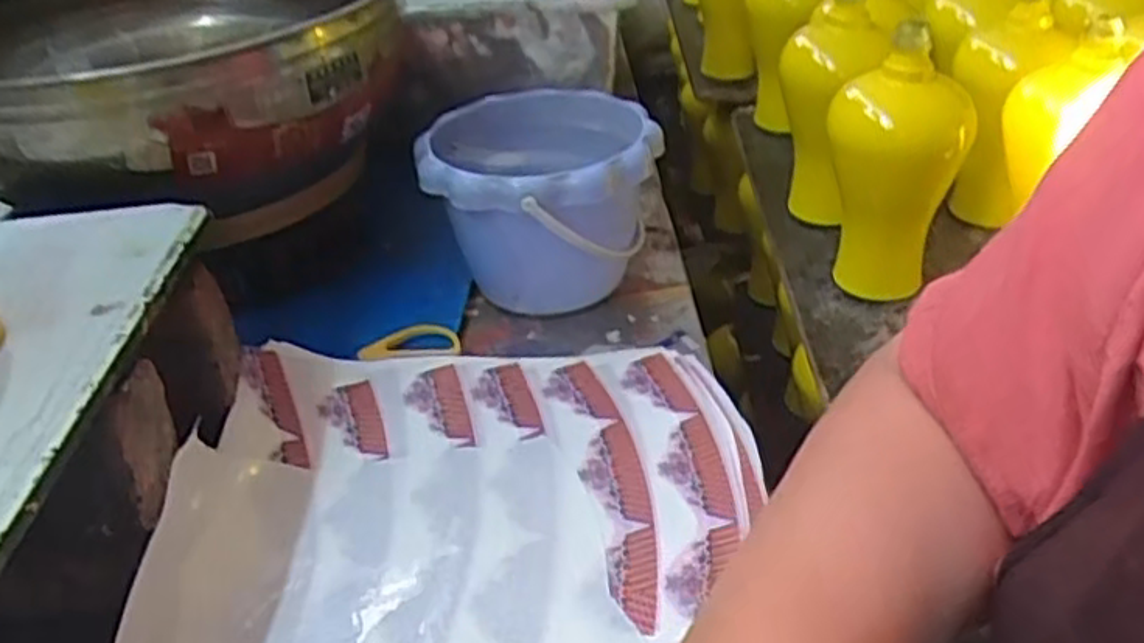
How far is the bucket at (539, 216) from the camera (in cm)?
65.9
